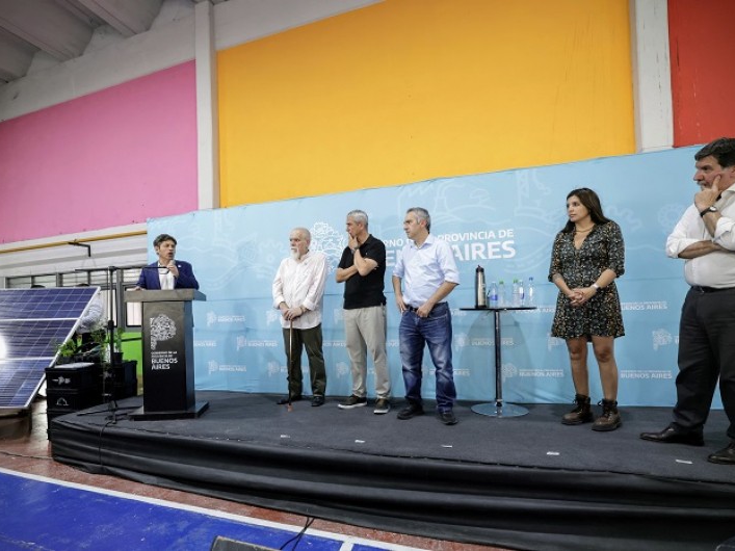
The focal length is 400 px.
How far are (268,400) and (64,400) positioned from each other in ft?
5.44

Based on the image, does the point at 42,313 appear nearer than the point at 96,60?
Yes

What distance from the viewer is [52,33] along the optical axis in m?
6.08

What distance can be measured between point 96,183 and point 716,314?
7.41 m

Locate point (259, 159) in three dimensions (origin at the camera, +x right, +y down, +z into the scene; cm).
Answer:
(-139, -149, 513)

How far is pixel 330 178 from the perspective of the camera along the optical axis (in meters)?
4.76

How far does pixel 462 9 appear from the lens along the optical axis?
426cm

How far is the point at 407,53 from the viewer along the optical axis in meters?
4.45

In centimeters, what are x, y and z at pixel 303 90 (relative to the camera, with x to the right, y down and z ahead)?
(-80, -228, 494)

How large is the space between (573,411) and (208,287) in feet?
12.2

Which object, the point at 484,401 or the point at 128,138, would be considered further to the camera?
the point at 128,138

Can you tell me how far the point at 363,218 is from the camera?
3162 mm

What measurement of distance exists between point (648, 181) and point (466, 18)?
2.55 metres

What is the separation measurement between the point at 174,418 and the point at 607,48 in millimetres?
4953

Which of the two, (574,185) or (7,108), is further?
(7,108)

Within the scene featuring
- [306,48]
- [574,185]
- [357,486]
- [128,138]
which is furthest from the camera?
[128,138]

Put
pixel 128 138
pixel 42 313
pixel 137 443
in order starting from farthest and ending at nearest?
pixel 128 138 → pixel 42 313 → pixel 137 443

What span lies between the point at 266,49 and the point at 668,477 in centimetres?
569

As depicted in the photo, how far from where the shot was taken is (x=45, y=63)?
676cm

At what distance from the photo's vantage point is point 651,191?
3.11 meters

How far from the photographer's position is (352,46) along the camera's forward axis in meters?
4.70

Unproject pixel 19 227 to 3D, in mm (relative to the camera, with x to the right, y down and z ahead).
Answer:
(-5939, -825, 6805)

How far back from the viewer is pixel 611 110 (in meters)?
3.77
